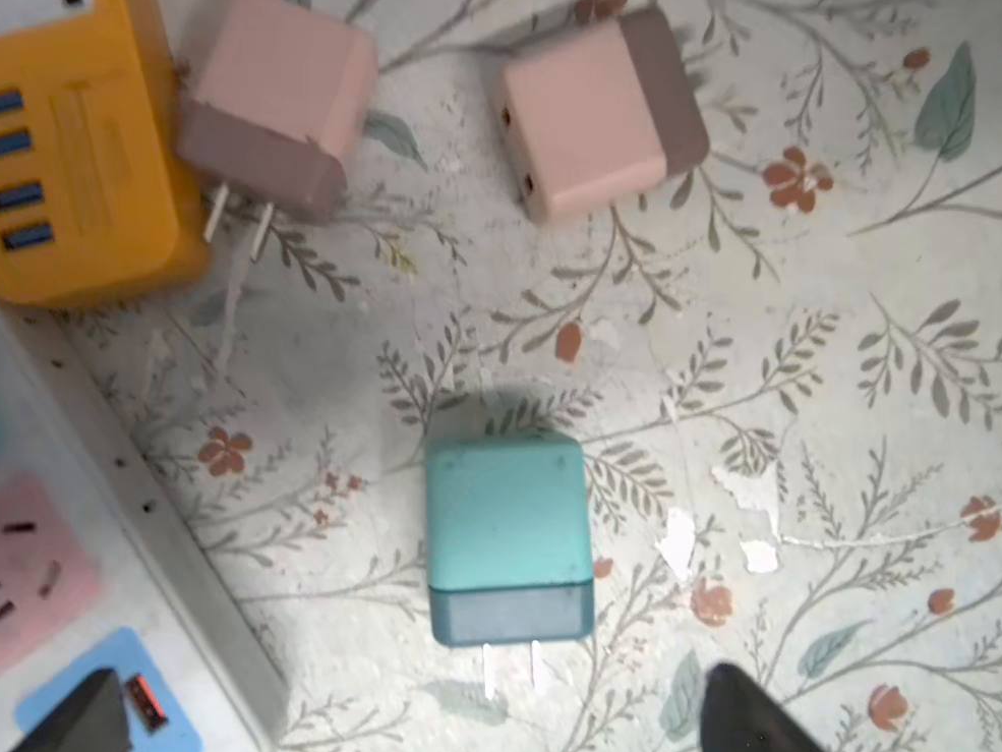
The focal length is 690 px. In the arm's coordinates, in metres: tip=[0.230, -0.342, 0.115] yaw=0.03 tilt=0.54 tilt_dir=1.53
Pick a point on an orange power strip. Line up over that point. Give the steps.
Orange power strip: pixel (110, 21)
Where the gripper would land: (396, 531)
Error right in the picture ≈ -0.069 m
Error up in the picture ≈ 0.123 m
Picture right, in the arm's axes = (cos(yaw), sin(yaw)) = (cos(0.03), sin(0.03)) = (1.000, 0.030)
Picture up, in the arm's axes = (-sin(yaw), cos(yaw)) = (-0.030, 1.000)
Move = error right × picture right + error up × picture up = -0.069 × (1.000, 0.030) + 0.123 × (-0.030, 1.000) = (-0.073, 0.121) m
Goal = tip + move = (0.230, -0.342) + (-0.073, 0.121) = (0.157, -0.221) m
Distance to move = √((-0.073)² + 0.121²) = 0.141 m
Lined up to begin with (within 0.02 m)? 0.141 ≥ 0.02, so no
